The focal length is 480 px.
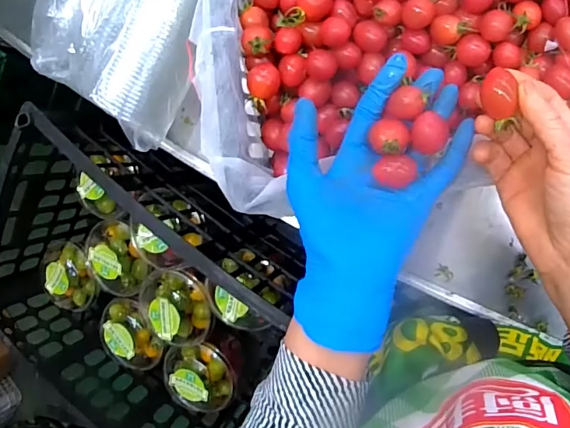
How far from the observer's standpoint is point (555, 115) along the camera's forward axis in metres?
0.25

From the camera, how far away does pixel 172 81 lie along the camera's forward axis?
490 millimetres

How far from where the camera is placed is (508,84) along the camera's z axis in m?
0.27

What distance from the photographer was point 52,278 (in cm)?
72.2

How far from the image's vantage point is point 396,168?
0.31 m

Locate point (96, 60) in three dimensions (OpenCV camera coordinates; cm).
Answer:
(-20.6, -14.8, 45.5)

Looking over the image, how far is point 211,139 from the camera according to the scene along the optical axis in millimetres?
400

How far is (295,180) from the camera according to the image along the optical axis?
310 mm

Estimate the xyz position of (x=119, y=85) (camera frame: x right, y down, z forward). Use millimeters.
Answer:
(-182, -125, 472)

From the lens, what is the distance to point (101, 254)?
0.69 metres

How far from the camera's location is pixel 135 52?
0.47m

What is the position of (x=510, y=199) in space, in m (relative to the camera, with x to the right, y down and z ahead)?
(0.151, -0.008, 0.297)
